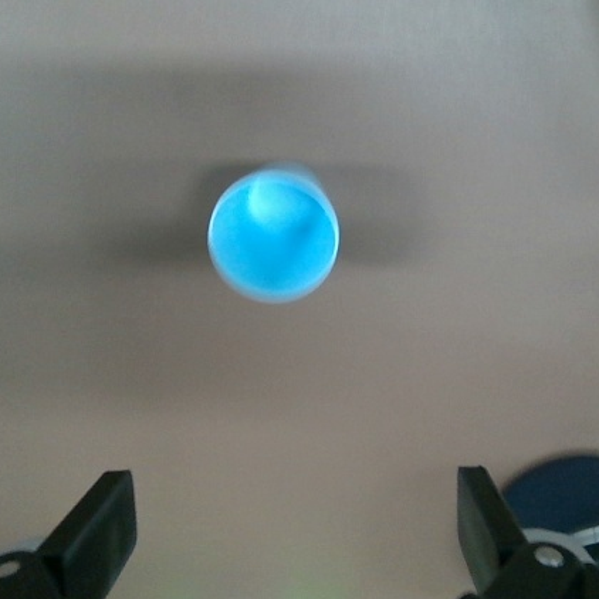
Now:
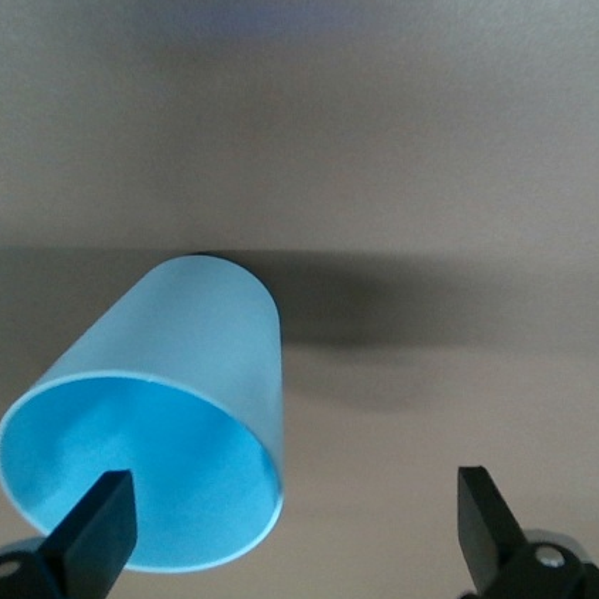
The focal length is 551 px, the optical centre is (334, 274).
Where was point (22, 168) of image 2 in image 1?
[197, 113]
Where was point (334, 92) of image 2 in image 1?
[361, 76]
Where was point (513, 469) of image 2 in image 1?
[459, 309]
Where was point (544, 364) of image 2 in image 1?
[473, 234]
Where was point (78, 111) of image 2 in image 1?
[233, 83]
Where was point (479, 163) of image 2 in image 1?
[432, 114]
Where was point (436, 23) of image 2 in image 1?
[410, 44]
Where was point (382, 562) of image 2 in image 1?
[380, 386]
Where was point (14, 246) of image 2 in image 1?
[184, 158]
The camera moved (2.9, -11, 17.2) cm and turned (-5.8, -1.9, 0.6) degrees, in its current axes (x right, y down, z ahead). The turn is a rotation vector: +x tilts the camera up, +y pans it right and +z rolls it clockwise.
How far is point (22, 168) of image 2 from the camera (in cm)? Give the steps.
Same point in image 1: (197, 113)
Lens distortion: small
Without the rotation = (197, 113) rotated by (5.8, 1.9, -0.6) degrees = (210, 53)
Parallax in x = 210 - 22 = 188 px
Pixels from centre = 210 - 334 = -124 px
Depth = (focal length * move right - pixels from centre * move ahead) / parallax = (551 * 2.9 - (-124) * 17.2) / 188 = (1597.9 - (-2132.8)) / 188 = 3730.7 / 188 = 19.8 cm
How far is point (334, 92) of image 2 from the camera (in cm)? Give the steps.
Same point in image 1: (361, 76)
Lens distortion: small
Without the rotation = (361, 76) rotated by (5.8, 1.9, -0.6) degrees = (378, 9)
Parallax in y = 9 - 92 = -83 px
Pixels from centre = 9 - 274 = -265 px
Depth = (focal length * move down - pixels from centre * move ahead) / parallax = (551 * (-11) - (-265) * 17.2) / (-83) = (-6061 - (-4558)) / (-83) = -1503 / (-83) = 18.1 cm
